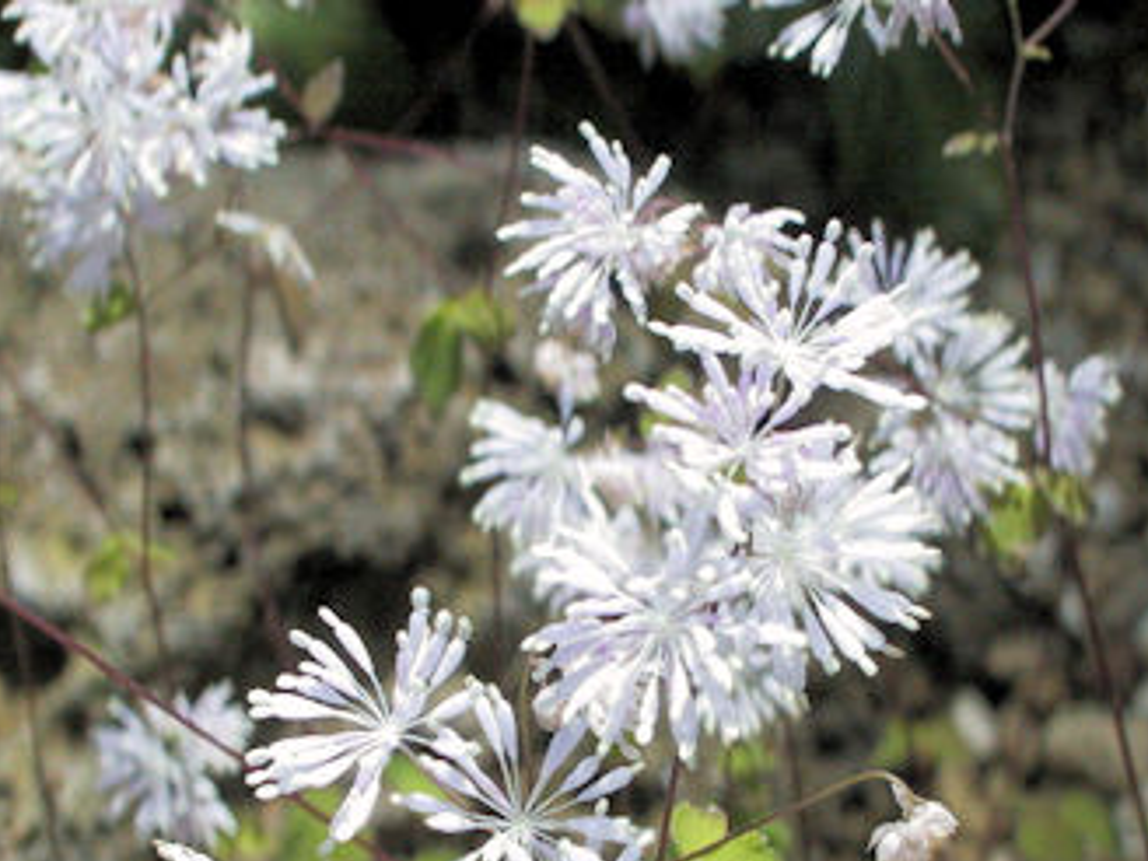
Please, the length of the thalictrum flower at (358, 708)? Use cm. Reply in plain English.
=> Measured end to end, the thalictrum flower at (358, 708) is approximately 1.6 cm.
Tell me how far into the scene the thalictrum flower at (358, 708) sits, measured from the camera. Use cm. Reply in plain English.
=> The depth of the thalictrum flower at (358, 708) is 14.5 cm.
